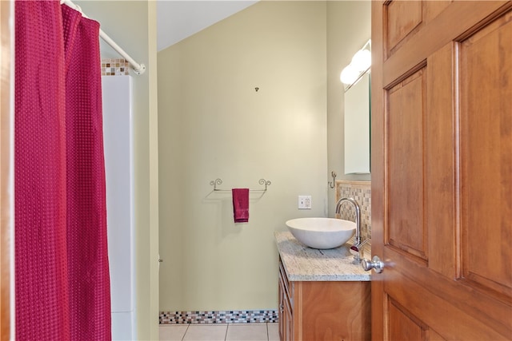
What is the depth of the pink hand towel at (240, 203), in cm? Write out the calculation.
Edge pixels: (240, 188), (241, 222)
Actual size ≈ 30.3 cm
Size in pixels = √((241 − 240)² + (222 − 188)²) = 34 px
Focal length ≈ 260 px
Depth = focal length × actual size ÷ size in pixels = 260 × 30.3 ÷ 34 = 231.7 cm
